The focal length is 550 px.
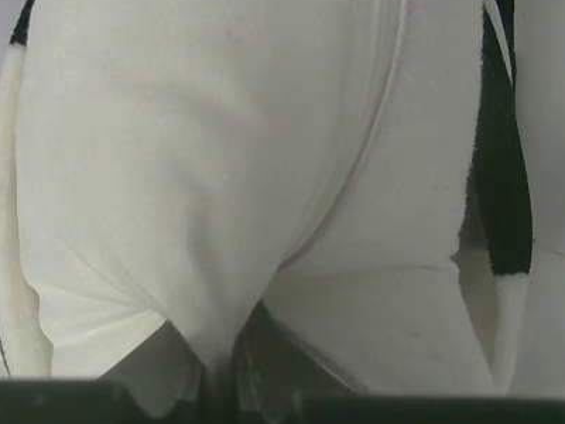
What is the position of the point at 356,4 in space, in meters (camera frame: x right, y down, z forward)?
(0.017, -0.048, 0.131)

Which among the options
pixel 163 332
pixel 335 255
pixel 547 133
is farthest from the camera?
pixel 547 133

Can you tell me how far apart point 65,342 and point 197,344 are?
0.175ft

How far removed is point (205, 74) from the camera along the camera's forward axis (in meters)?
0.118

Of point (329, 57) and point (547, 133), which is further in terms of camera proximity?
point (547, 133)

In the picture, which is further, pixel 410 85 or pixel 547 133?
pixel 547 133

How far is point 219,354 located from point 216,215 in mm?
30

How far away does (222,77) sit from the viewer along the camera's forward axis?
0.118 meters

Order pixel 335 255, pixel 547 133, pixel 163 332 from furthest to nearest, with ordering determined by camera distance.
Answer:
pixel 547 133 → pixel 335 255 → pixel 163 332

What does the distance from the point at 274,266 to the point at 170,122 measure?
3.8 centimetres

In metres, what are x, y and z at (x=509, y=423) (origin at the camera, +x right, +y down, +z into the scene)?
(0.013, 0.012, 0.034)

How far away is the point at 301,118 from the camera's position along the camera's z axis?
4.89 inches

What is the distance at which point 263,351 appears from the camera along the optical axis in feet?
0.298

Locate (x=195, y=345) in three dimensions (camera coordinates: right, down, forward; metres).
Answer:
(-0.015, 0.023, 0.092)

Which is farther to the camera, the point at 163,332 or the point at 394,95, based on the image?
the point at 394,95

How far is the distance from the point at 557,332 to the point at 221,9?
29.3cm

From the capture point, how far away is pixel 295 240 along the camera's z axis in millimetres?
125

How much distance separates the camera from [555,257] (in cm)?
32.8

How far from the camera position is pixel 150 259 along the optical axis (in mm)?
109

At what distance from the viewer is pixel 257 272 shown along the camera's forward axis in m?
0.114

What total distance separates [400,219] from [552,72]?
230 millimetres

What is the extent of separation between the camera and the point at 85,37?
0.127 meters

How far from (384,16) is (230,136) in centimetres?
5.1
